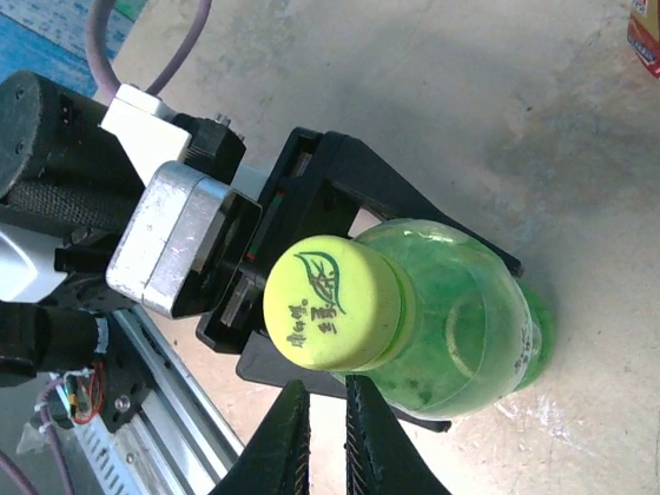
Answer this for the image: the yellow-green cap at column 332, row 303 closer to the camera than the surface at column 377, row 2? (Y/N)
Y
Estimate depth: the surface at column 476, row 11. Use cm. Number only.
34.0
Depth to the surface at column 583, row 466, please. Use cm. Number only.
25.5
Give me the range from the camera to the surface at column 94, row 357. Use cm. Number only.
45.8
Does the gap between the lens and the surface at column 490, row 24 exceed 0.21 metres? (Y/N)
Y
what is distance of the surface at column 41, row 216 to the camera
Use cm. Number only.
19.0
